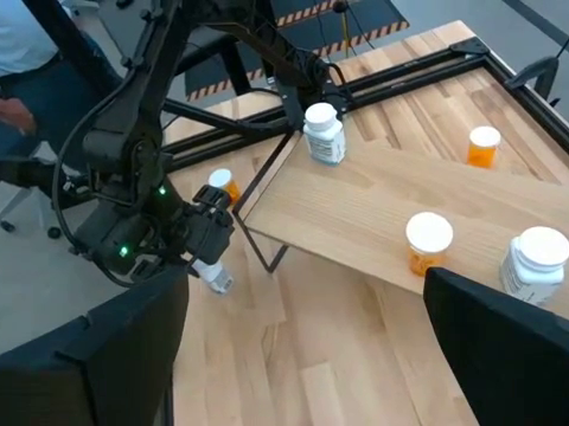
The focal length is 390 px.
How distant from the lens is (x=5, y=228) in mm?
2163

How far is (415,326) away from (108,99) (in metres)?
0.493

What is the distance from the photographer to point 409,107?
80.3 centimetres

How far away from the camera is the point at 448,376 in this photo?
50.3 cm

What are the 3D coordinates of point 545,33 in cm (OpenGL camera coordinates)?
(137.2, 94.3, -203.5)

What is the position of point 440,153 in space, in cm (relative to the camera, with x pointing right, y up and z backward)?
(28.8, 11.1, -71.5)

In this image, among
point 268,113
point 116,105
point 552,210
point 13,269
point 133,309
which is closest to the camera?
point 133,309

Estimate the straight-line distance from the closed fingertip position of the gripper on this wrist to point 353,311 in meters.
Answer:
0.501

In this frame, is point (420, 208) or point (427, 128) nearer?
point (420, 208)

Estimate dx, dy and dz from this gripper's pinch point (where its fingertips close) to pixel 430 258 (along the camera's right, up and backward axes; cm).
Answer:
(14.2, -2.8, -28.7)

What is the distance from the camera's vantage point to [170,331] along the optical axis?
0.091 meters

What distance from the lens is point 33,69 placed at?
45.51 inches

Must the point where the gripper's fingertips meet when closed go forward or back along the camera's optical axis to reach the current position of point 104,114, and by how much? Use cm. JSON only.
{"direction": "forward", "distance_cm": 29.8}

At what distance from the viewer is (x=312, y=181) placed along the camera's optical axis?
55.6 centimetres

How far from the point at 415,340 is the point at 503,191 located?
0.231 meters

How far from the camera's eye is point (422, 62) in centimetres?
84.4

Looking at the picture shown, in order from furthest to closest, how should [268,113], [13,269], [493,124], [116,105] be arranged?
1. [13,269]
2. [268,113]
3. [493,124]
4. [116,105]

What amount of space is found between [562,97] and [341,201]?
1.813 m

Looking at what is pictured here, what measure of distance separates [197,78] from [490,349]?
268.7cm

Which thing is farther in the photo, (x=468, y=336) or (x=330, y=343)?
(x=330, y=343)

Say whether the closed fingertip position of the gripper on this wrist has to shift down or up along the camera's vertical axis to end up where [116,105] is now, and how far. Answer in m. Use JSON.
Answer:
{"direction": "up", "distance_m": 0.134}

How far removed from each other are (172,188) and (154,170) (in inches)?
2.02

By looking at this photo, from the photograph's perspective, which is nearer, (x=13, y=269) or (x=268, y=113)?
(x=268, y=113)

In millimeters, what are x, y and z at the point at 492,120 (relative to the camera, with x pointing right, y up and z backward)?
(392, 175, -730)

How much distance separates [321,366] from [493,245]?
28.1 centimetres

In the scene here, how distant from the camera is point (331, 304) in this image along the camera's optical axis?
1.959ft

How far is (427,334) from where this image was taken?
1.769 feet
